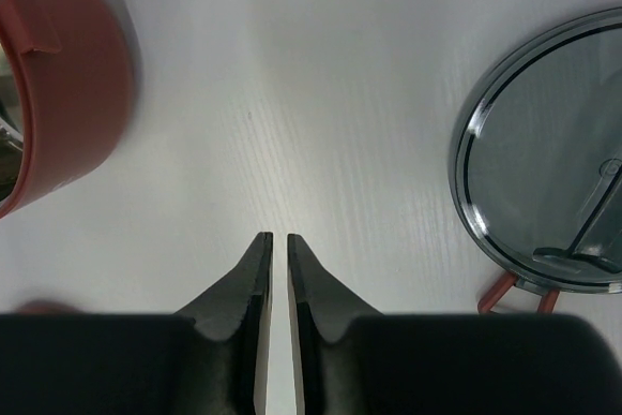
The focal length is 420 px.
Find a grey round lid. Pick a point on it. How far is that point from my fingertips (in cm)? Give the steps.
Where the fingertips would meet: pixel (278, 243), depth ≈ 14.9 cm
Grey round lid: pixel (537, 158), depth ≈ 21.2 cm
Forward = object depth − fingertip depth = 21.2 − 14.9 = 6.3 cm
Right of the fingertips ≈ 13.1 cm
Down from the fingertips ≈ -3.5 cm
Distance = √(forward² + right² + down²) = √(6.3² + 13.1² + (-3.5)²) = 15.0 cm
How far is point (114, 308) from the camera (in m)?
0.341
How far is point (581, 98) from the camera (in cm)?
19.8
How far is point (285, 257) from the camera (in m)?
0.282
